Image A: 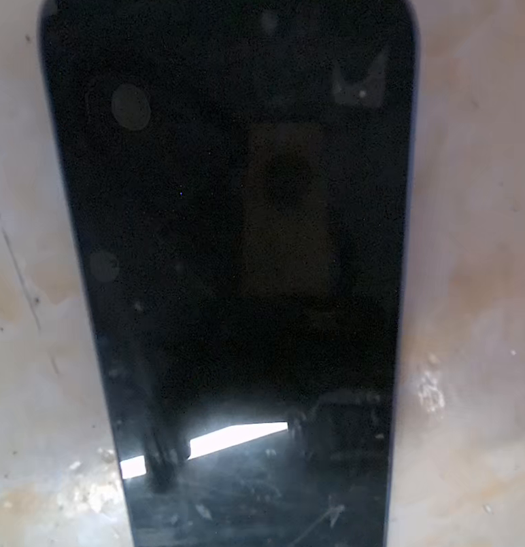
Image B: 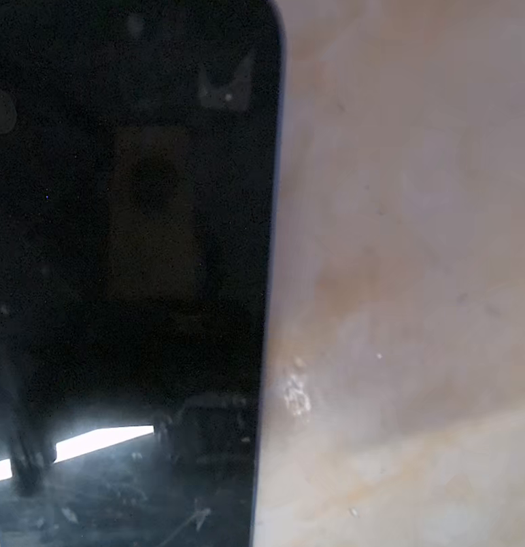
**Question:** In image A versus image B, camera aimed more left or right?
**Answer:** left

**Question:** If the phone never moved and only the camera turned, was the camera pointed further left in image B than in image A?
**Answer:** no

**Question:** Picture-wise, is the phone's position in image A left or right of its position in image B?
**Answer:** right

